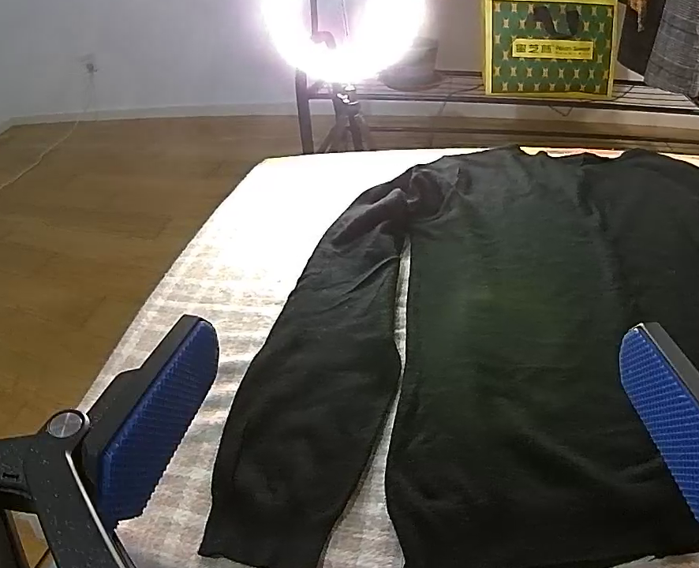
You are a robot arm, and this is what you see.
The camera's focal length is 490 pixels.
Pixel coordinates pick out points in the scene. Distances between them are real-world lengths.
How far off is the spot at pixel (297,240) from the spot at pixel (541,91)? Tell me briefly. Roughly 34.2 in.
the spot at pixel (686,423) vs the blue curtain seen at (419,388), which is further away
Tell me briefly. I don't see any blue curtain in this image.
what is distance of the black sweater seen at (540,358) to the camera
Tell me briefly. About 15.0 in from the camera.
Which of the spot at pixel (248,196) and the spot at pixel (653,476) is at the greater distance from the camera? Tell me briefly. The spot at pixel (248,196) is more distant.
